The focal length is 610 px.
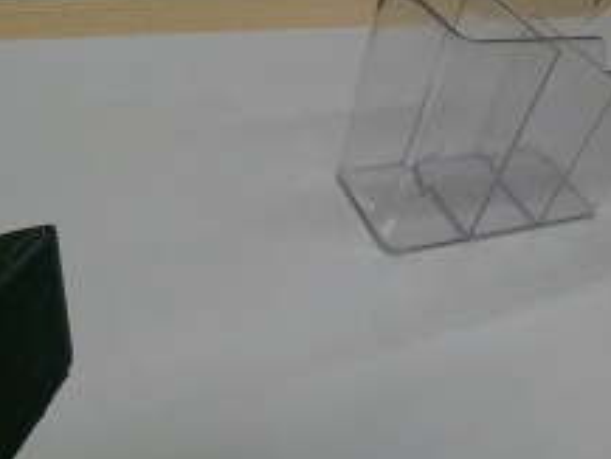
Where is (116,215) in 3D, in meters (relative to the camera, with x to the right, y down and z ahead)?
(-0.078, -0.006, 0.257)

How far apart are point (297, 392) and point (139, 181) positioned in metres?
0.124

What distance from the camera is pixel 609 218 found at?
30.8 centimetres

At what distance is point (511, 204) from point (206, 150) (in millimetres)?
144

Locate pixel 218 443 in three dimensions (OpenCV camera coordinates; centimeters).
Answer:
(-2.7, 6.7, 19.1)

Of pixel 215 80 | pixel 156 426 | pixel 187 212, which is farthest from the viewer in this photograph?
pixel 215 80

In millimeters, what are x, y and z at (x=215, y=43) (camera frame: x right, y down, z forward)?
(-54, -112, 372)

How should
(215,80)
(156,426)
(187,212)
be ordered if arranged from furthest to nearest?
(215,80), (187,212), (156,426)

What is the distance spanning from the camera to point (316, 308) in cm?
23.7

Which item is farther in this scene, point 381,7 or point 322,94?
point 322,94

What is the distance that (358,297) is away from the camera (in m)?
0.244

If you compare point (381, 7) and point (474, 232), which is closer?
point (381, 7)

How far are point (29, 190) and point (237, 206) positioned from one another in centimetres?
8.7

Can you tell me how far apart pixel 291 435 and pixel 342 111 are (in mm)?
197

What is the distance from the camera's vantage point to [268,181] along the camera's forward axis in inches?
11.32

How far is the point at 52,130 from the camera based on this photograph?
0.953ft

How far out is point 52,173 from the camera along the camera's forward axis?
0.269m

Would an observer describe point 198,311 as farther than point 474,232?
No

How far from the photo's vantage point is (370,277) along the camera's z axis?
0.253m

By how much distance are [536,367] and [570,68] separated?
0.368 ft

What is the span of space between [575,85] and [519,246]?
0.082 m

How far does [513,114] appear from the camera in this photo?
0.227 metres

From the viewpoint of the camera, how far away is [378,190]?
260mm
